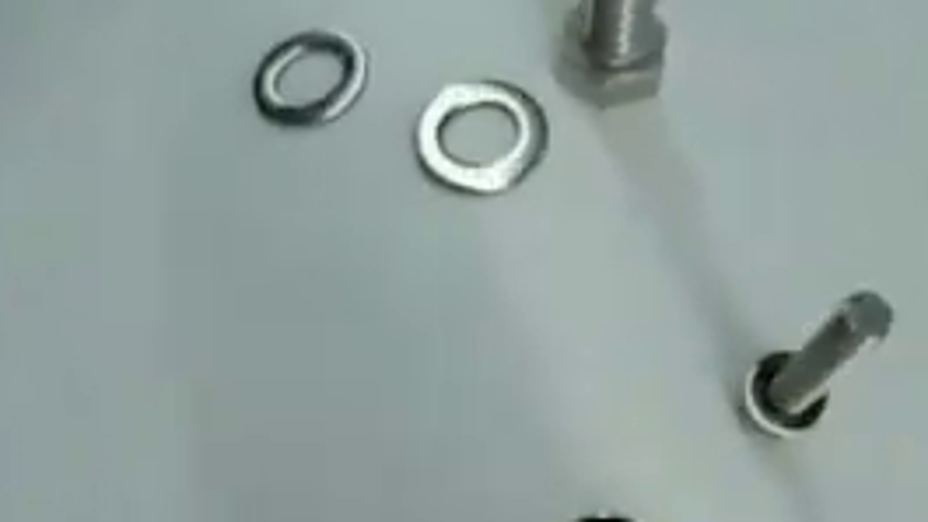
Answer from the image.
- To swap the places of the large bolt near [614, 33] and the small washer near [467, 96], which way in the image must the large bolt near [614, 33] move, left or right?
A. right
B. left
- B
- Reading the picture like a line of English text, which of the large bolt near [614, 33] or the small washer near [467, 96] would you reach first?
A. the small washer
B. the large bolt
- A
